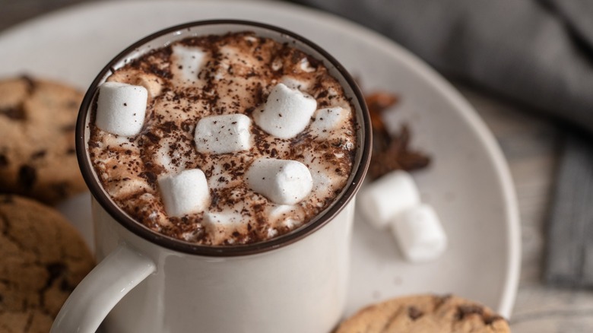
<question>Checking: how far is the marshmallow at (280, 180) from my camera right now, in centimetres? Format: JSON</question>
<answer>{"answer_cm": 30.8}</answer>
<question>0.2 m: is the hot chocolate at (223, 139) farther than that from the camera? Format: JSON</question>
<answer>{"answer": true}</answer>
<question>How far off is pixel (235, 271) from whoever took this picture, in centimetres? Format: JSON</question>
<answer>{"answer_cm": 31.2}</answer>
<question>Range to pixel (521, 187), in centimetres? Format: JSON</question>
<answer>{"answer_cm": 47.2}</answer>
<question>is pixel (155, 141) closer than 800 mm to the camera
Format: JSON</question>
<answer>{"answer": true}</answer>
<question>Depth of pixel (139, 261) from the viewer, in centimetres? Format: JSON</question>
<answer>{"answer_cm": 31.0}</answer>
